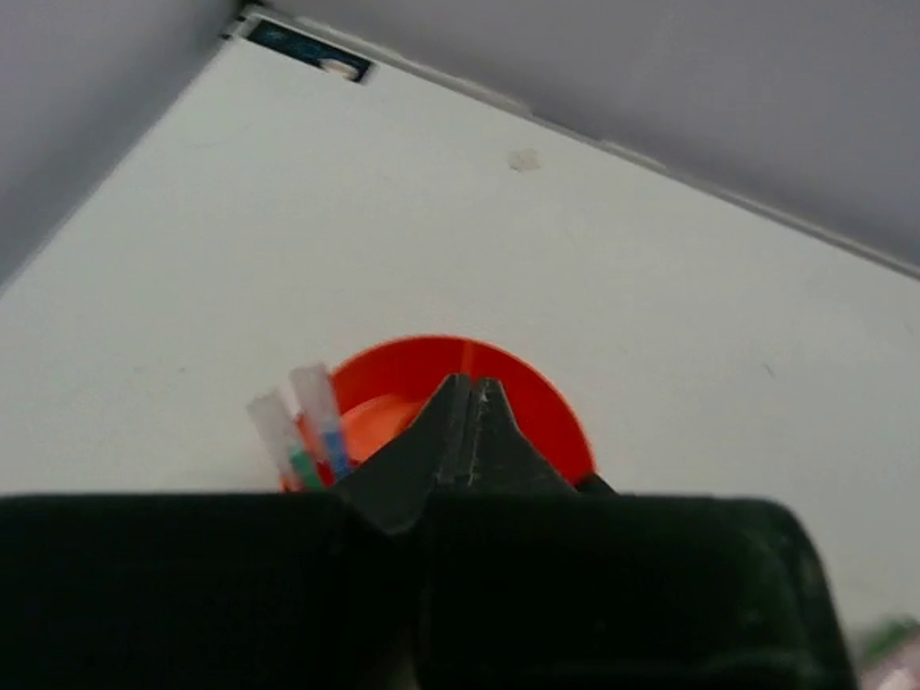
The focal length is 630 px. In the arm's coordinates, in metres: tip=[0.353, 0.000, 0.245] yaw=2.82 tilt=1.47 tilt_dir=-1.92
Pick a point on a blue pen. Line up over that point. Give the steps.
Blue pen: at (311, 384)
Where the gripper would land: (367, 581)
Gap right in the image: about -0.043 m
Gap up in the image: about 0.055 m
Image right, in the arm's axes = (cos(yaw), sin(yaw)) = (cos(2.82), sin(2.82)) = (-0.949, 0.316)
Image up, in the arm's axes = (-sin(yaw), cos(yaw)) = (-0.316, -0.949)
Move = gap right * image right + gap up * image up = -0.043 * (-0.949, 0.316) + 0.055 * (-0.316, -0.949) = (0.023, -0.066) m
Target = tip + move = (0.353, 0.000) + (0.023, -0.066) = (0.376, -0.066) m
Length of the move = sqrt(0.023^2 + (-0.066)^2) = 0.070 m
Lined up before the move (within 0.02 m)? 0.070 >= 0.02, so no
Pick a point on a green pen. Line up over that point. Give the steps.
Green pen: at (276, 429)
Where the gripper would land: (367, 581)
Gap right in the image: about -0.054 m
Gap up in the image: about 0.039 m
Image right, in the arm's axes = (cos(yaw), sin(yaw)) = (cos(2.82), sin(2.82)) = (-0.949, 0.316)
Image up, in the arm's axes = (-sin(yaw), cos(yaw)) = (-0.316, -0.949)
Move = gap right * image right + gap up * image up = -0.054 * (-0.949, 0.316) + 0.039 * (-0.316, -0.949) = (0.039, -0.054) m
Target = tip + move = (0.353, 0.000) + (0.039, -0.054) = (0.392, -0.054) m
Length of the move = sqrt(0.039^2 + (-0.054)^2) = 0.067 m
Lined up before the move (within 0.02 m)? 0.067 >= 0.02, so no
